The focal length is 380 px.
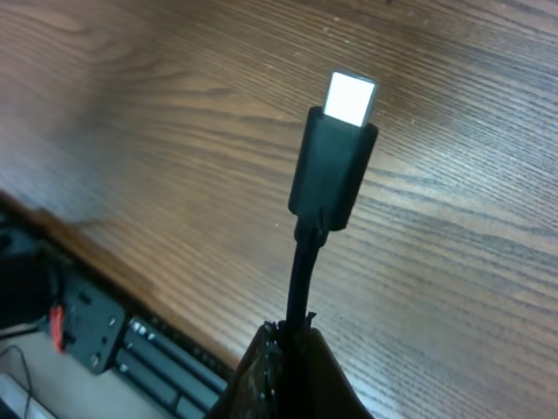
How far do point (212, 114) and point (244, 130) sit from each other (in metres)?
0.04

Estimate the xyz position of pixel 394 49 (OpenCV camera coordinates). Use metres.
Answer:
(0.083, -0.114, 0.265)

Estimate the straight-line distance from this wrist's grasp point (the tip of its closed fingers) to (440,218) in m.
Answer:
0.19

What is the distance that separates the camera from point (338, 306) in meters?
0.28

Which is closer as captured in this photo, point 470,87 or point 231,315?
point 470,87

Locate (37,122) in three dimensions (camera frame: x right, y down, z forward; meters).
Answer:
(-0.252, -0.091, 0.405)

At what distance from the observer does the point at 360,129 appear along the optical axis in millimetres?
80

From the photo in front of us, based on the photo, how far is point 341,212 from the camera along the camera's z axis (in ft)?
0.28

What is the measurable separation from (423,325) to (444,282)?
0.110ft

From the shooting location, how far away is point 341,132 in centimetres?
8.1

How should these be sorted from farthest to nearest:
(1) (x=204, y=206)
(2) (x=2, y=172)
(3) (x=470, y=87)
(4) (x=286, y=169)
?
(2) (x=2, y=172)
(1) (x=204, y=206)
(4) (x=286, y=169)
(3) (x=470, y=87)

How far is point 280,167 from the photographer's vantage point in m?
0.30

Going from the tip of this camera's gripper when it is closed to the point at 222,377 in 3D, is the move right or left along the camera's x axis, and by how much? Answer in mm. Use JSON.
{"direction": "left", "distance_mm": 48}

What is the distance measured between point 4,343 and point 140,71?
0.32 m

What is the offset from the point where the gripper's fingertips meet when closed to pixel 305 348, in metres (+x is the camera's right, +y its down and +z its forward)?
(0.001, -0.005, -0.015)

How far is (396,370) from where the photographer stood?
26.2cm

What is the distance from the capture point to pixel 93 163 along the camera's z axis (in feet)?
1.23

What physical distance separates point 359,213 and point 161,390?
217 millimetres

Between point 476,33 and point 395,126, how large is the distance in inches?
3.12

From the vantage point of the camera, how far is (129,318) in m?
0.33

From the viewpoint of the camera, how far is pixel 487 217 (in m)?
0.24

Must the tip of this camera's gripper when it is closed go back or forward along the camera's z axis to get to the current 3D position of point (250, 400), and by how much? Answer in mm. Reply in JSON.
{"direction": "back", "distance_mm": 35}

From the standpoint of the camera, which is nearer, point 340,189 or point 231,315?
point 340,189

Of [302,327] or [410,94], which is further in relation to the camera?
[410,94]

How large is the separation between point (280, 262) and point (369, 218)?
0.253ft

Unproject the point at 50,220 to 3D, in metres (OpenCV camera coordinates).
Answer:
(-0.233, 0.011, 0.396)

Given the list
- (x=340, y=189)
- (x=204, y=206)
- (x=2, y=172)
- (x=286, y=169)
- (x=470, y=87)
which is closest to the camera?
(x=340, y=189)
